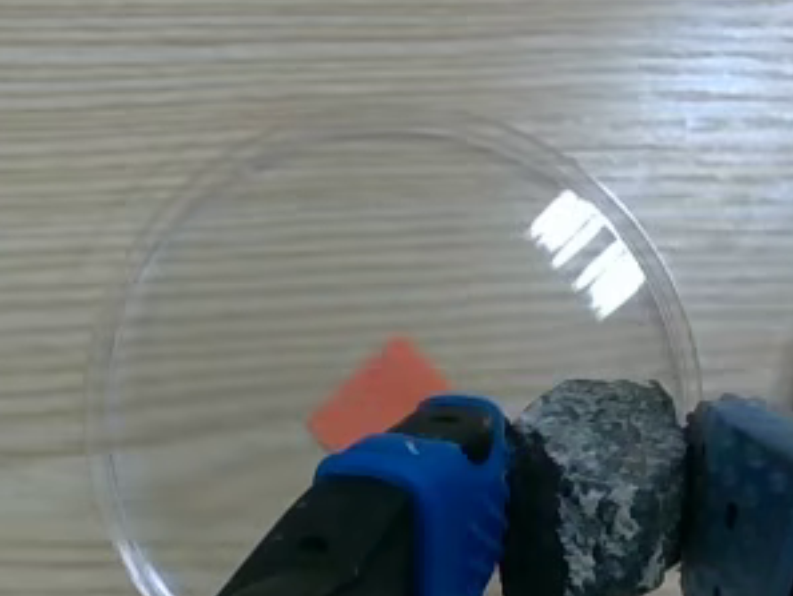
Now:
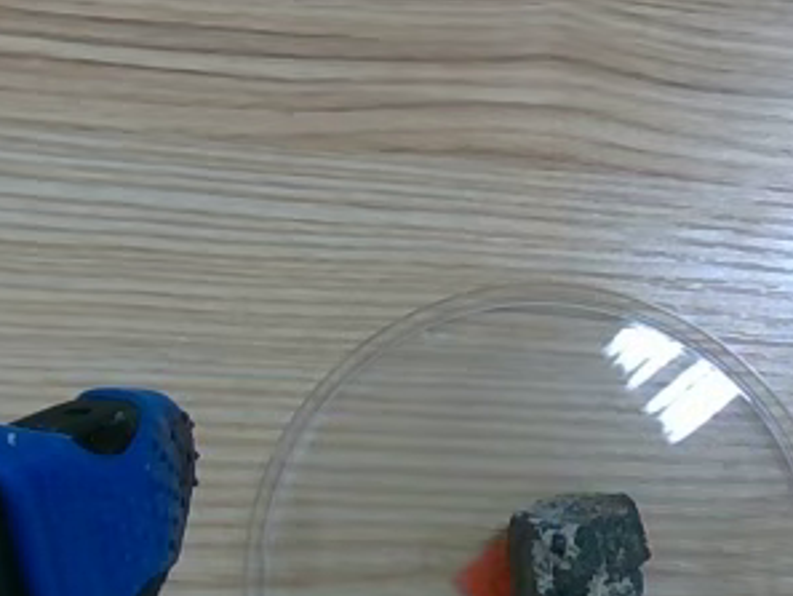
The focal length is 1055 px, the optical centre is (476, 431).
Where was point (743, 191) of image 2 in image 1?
out of view
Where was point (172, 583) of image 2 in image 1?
[22, 453]
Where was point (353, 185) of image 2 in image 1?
[166, 22]
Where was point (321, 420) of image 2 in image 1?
[158, 272]
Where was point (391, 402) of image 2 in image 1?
[229, 245]
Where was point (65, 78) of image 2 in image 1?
out of view
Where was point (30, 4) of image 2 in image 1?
out of view
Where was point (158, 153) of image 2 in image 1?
out of view
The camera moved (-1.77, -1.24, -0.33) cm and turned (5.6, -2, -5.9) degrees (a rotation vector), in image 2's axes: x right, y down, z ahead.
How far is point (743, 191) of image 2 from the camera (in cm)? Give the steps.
In image 1: out of view, so can't triangulate
Depth by eye: about 19.1 cm
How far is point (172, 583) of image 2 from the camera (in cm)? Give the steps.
In image 1: (22, 453)
Lens distortion: small
With the camera's turn undone = (22, 453) rotated by (-5.6, 2, 5.9) degrees = (58, 511)
Disparity in x = 58 - 172 = -114 px
Pixels from centre = 58 - 476 = -418 px
Depth = (focal length * move right - pixels from centre * move ahead) / disparity = (1055 * (-1.77) - (-418) * (-0.33)) / (-114) = (-1867.35 - 137.94) / (-114) = -2005.29 / (-114) = 17.6 cm
